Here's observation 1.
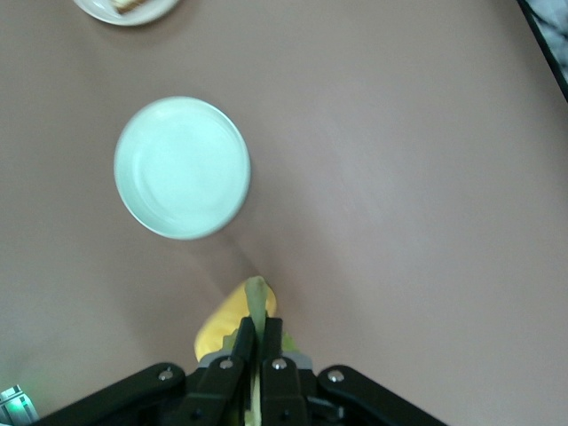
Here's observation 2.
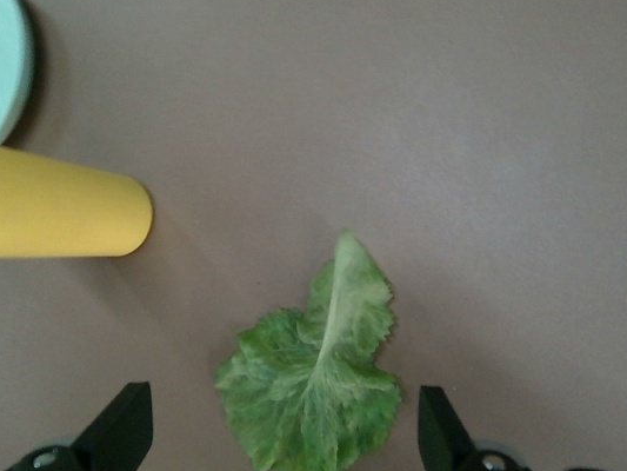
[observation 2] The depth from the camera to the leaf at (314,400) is 293 millimetres.
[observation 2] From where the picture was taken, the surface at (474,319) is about 280 millimetres away.
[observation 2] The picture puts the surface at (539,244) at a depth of 270 millimetres.
